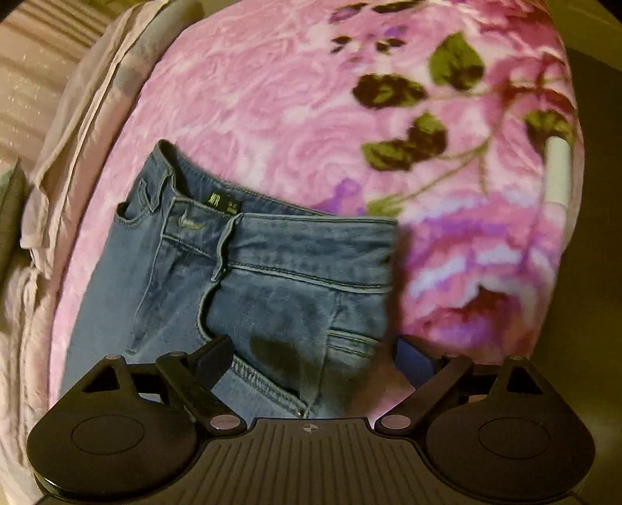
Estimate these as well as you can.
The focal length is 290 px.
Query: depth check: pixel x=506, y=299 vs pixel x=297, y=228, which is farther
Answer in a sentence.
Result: I think pixel x=297, y=228.
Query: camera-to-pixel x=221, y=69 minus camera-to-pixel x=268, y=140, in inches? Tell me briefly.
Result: 3.7 inches behind.
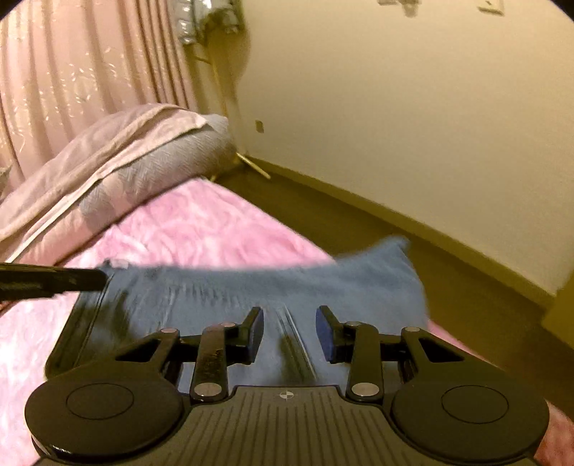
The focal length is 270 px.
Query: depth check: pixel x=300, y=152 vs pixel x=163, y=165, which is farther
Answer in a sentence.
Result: I think pixel x=300, y=152.
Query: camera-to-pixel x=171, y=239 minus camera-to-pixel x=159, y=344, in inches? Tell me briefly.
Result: 10.9 inches behind.
